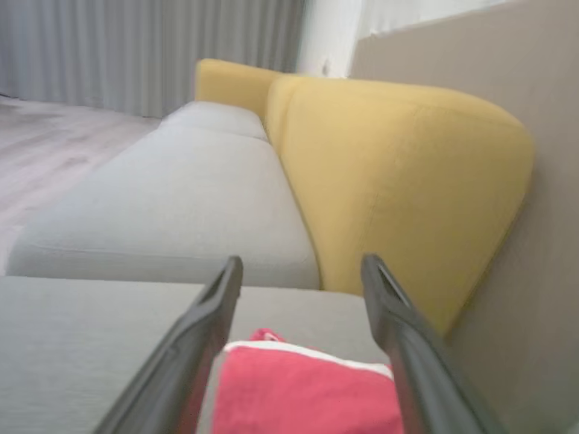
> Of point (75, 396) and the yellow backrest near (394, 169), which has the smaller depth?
It looks like point (75, 396) is nearer.
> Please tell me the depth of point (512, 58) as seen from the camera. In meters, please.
That's 0.598 m.
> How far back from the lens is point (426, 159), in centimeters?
I'd say 45.6 cm.
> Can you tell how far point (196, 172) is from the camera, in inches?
That's 32.8 in.
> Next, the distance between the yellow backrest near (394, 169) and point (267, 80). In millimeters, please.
That's roughly 2270 mm.
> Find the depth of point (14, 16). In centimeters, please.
About 276.7 cm.
